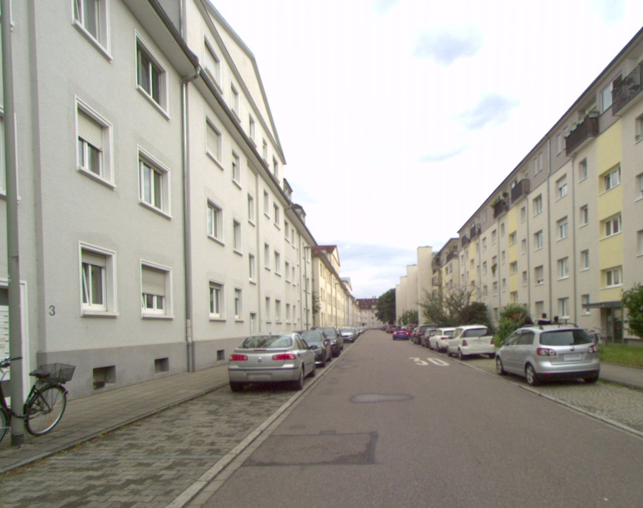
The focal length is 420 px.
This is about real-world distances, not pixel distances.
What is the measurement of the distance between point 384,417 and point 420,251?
7432 centimetres

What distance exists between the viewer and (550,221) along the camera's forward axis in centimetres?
2963

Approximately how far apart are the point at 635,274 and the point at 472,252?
34744 mm

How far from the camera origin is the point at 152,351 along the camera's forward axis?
1222 centimetres

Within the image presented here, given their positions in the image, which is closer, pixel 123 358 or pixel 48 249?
pixel 48 249

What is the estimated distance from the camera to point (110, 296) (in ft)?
35.7

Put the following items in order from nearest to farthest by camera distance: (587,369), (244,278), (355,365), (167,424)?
(167,424) < (587,369) < (355,365) < (244,278)

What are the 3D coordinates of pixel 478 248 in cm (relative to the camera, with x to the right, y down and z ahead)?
(1952, -77, 5108)

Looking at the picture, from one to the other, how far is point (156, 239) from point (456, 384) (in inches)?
379

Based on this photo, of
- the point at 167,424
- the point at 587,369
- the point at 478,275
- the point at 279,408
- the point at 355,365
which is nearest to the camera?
the point at 167,424

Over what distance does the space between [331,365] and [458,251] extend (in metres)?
55.8

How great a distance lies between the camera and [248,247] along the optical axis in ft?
71.7

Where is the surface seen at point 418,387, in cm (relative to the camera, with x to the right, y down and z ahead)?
(259, 353, 1062)

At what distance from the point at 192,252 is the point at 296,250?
21.0 metres

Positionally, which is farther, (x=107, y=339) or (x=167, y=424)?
(x=107, y=339)

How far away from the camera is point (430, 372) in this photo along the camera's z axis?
14.3 metres

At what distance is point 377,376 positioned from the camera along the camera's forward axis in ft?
43.6

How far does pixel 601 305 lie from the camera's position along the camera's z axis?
66.8 feet

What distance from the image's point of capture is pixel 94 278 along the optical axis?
1098cm

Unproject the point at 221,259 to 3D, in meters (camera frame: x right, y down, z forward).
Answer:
(-3.88, 0.35, 17.94)

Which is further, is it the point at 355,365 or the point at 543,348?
the point at 355,365

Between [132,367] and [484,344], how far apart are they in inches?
558

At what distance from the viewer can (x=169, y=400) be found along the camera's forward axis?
9558 millimetres
